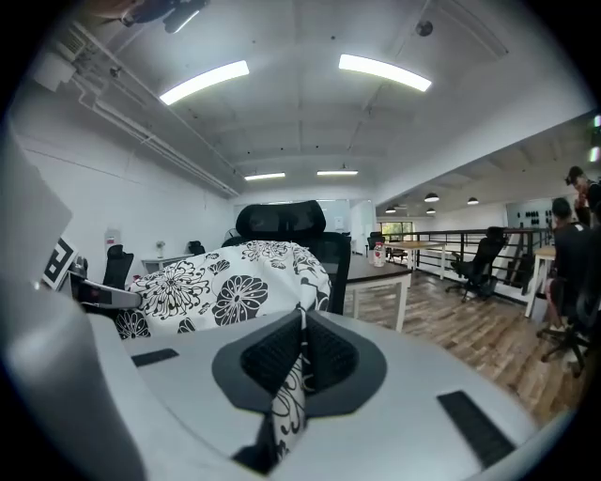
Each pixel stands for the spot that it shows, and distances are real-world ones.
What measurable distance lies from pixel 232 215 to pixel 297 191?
2397mm

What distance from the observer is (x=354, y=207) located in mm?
4355

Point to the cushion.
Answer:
[216,286]

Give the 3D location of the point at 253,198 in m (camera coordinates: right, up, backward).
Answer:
(-1.636, 1.360, -4.423)

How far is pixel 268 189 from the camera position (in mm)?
4376

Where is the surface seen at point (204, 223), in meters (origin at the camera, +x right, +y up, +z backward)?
(-2.637, 0.453, -3.340)

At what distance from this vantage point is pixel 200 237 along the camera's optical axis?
3.205 metres

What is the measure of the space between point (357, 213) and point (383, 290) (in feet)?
9.597

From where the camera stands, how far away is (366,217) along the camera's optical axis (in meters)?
4.347

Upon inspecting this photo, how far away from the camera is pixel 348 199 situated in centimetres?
432.8

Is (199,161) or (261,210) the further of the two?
(199,161)

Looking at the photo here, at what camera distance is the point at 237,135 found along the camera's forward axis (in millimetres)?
2596

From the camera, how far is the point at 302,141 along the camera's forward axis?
3025 mm

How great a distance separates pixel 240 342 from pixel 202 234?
13.545ft

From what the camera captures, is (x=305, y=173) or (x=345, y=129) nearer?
(x=345, y=129)

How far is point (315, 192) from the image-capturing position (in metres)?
4.347

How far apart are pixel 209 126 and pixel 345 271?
11.701 feet

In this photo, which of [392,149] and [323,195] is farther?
[323,195]
